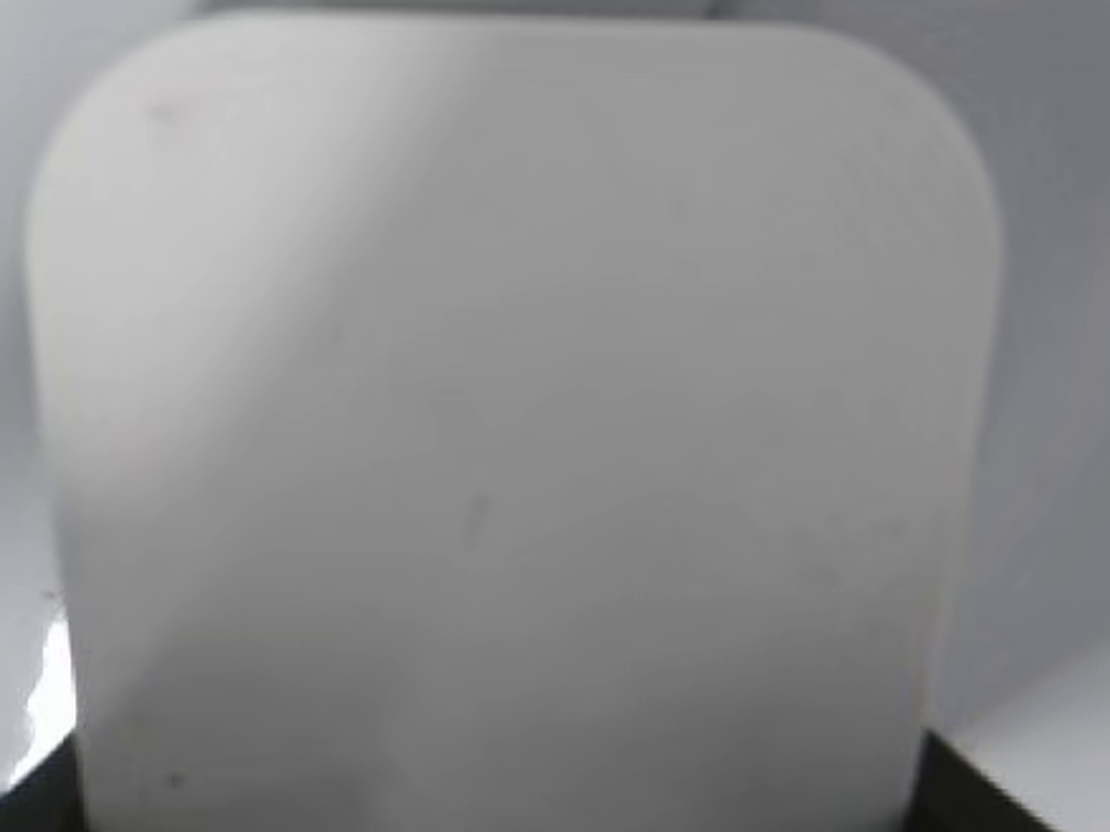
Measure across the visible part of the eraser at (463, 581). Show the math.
Actual size ≈ 5.9 cm
Endpoints: (64, 581), (941, 581)
Size in pixels = 941 − 64 = 877 px
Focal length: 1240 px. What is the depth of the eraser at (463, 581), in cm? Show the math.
Distance = focal length × actual size ÷ size in pixels = 1240 × 5.9 ÷ 877 = 8.3 cm
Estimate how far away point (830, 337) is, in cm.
7.7
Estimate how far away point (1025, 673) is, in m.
0.128
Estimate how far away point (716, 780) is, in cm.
8.7
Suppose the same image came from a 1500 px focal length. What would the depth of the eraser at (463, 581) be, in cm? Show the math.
Distance = focal length × actual size ÷ size in pixels = 1500 × 5.9 ÷ 877 = 10.1 cm
